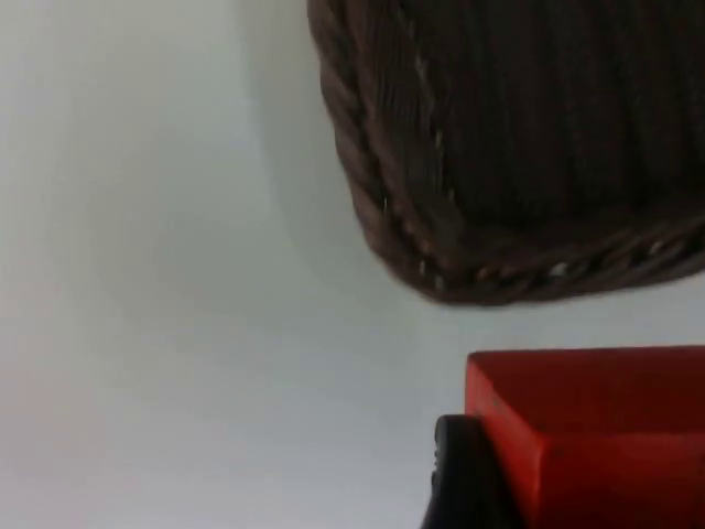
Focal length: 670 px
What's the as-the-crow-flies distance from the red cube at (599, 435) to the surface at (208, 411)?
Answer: 19.0 centimeters.
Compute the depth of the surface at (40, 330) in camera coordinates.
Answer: 25.3 centimeters.
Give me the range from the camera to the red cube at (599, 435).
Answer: 8.1 centimeters.
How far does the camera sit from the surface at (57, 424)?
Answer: 24.9 centimeters.
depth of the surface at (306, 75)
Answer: 26.4 centimeters.
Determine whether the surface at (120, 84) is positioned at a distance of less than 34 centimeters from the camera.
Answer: Yes.
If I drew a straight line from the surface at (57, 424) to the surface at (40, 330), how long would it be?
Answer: 3.6 centimeters.
